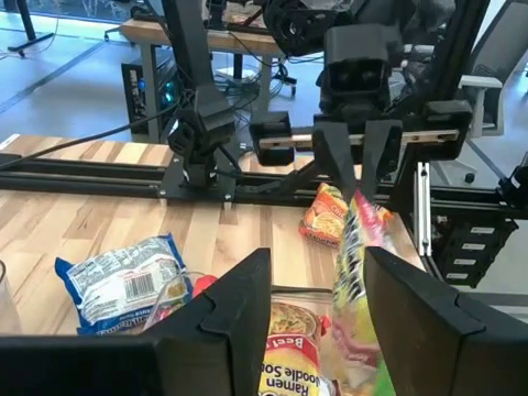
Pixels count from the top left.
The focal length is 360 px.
Only counting the approach direction, the packet at (116, 282) is forward of the fingertip plane by 249 mm.
Horizontally, the packet at (116, 282) is offset from the gripper to the left.
For pointing at the packet at (116, 282), the required shift in the wrist image is down.
